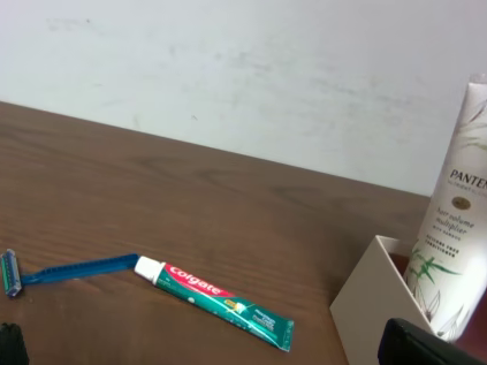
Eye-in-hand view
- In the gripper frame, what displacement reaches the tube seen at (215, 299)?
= right 0.7 in, down 5.4 in, forward 7.1 in
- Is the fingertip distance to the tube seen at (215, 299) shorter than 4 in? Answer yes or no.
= no
